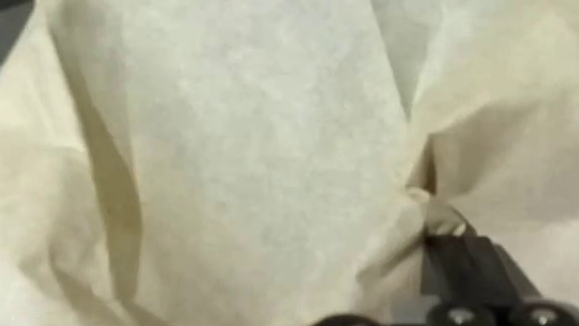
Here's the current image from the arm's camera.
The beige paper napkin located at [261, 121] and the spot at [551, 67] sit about 74 mm from each other.
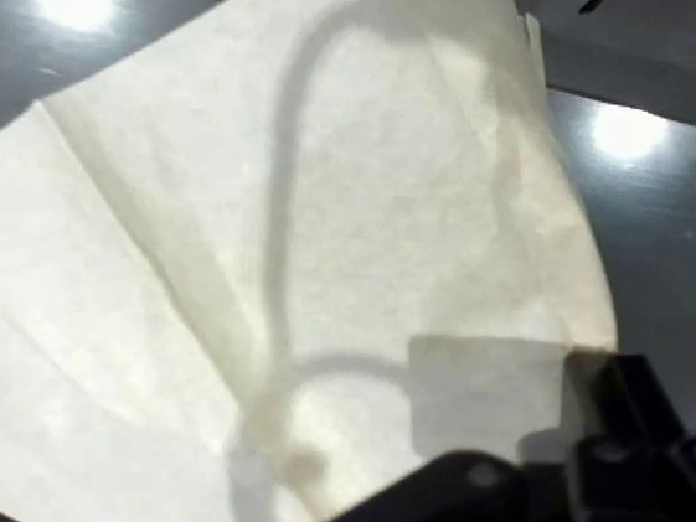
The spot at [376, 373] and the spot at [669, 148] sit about 283 mm from each other.
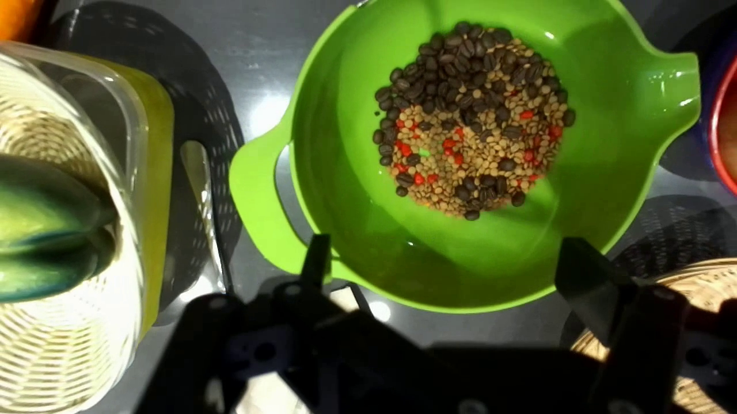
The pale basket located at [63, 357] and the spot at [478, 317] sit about 311 mm from each other.
